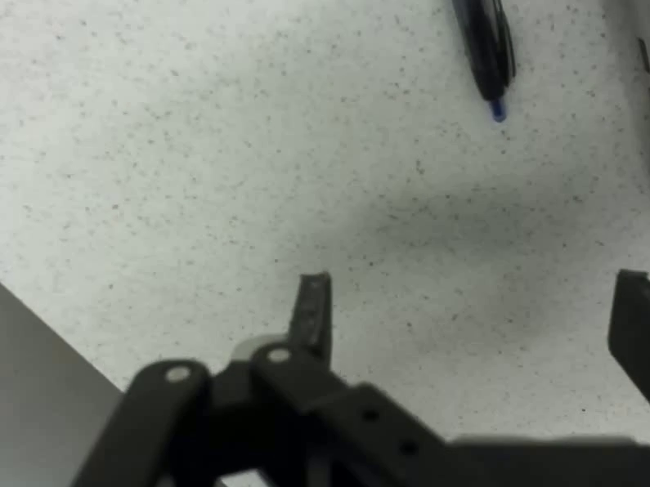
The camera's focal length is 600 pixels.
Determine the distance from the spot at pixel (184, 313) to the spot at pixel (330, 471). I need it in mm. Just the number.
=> 185
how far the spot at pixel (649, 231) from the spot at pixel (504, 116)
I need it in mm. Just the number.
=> 88
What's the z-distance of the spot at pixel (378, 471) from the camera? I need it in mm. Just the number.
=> 83
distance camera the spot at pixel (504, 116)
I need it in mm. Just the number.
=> 217
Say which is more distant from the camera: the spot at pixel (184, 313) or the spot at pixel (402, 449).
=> spot at pixel (184, 313)
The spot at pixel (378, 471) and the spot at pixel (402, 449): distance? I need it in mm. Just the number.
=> 5
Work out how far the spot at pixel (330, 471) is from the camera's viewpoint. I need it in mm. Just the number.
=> 99
